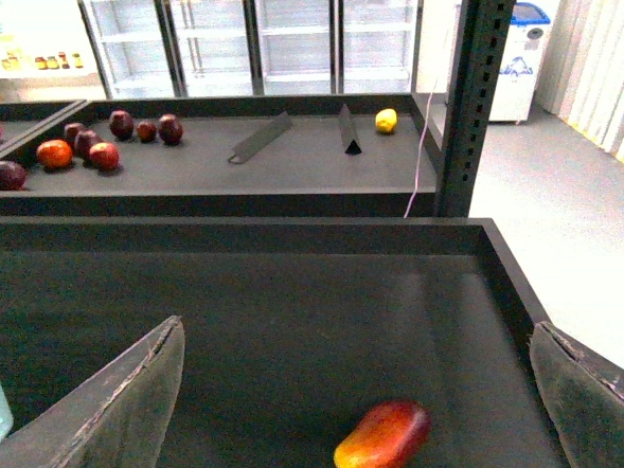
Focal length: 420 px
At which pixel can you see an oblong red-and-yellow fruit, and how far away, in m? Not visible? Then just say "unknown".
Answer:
(382, 442), 0.449 m
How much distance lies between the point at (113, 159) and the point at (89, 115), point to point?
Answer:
About 0.434 m
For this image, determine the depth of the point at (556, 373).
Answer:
About 0.088 m
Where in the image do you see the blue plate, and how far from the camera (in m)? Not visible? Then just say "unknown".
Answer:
unknown
